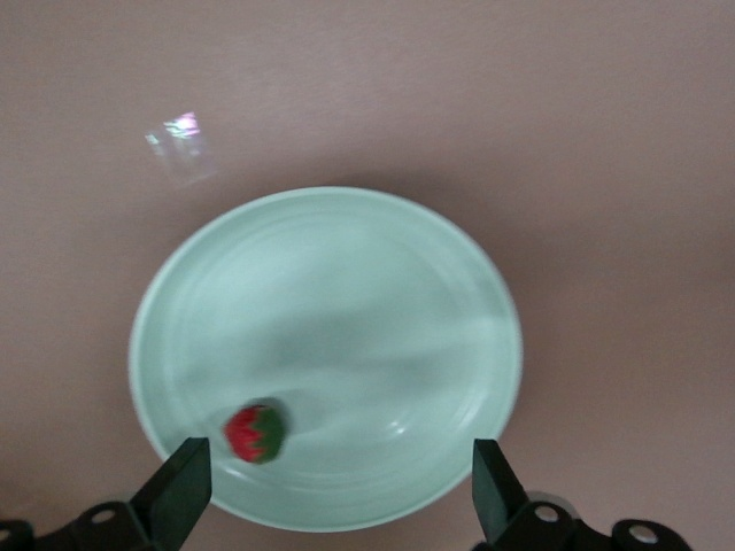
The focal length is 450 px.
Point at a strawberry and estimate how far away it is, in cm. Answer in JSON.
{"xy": [254, 431], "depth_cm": 22.8}
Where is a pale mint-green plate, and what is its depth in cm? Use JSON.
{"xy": [342, 304], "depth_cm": 23.7}
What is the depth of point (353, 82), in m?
0.210
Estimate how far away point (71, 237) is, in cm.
21.8
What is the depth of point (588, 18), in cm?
21.3
